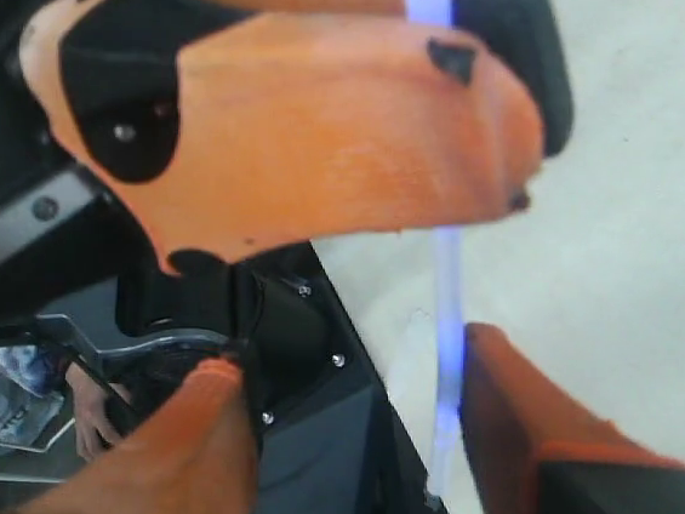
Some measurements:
Which of the two, the spot at 35,467 or the spot at 113,321, is further from the camera?
Answer: The spot at 35,467.
Please estimate how far the spot at 69,404 lies from the spot at 349,359. (in inches) Roughly is fine.
Answer: 72 inches.
How much more distant from the viewpoint is the spot at 69,404 than the spot at 350,217 in inches? Roughly is fine.
Answer: 76 inches.
what is distance between the spot at 35,467 and the spot at 388,97
(in inches) Roughly is fine.
Answer: 87 inches.
Guess how far the spot at 349,359 is from the lens. (in inches) Roughly is fine.
Answer: 18 inches.
The spot at 388,97 further away than the spot at 669,313?
Answer: No.
